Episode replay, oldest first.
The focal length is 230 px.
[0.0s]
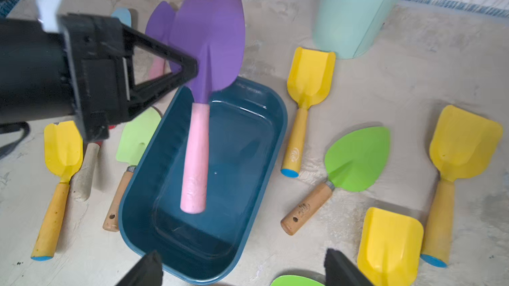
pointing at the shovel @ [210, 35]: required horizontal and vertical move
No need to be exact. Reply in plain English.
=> Approximately 3 cm left and 7 cm up.
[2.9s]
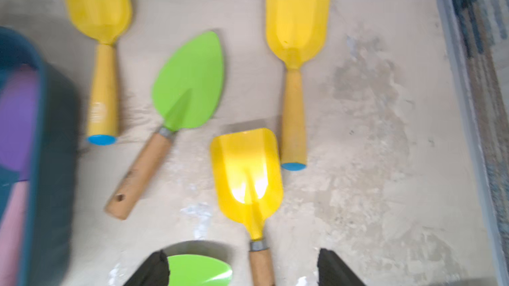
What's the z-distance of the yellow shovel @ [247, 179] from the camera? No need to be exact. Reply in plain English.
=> 24 cm.
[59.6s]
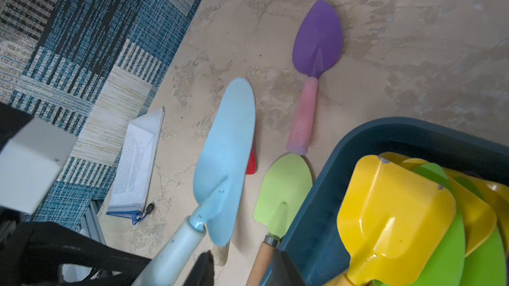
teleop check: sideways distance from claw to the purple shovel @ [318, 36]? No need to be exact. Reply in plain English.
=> About 11 cm right, I think.
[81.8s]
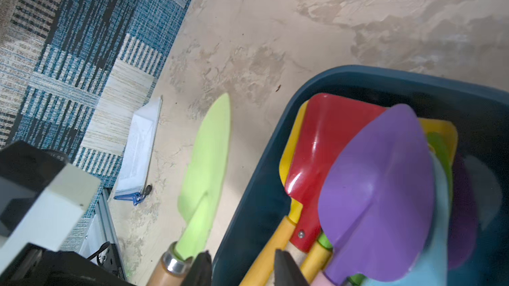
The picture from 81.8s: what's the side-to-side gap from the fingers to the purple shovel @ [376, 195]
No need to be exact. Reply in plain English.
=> Close to 9 cm right.
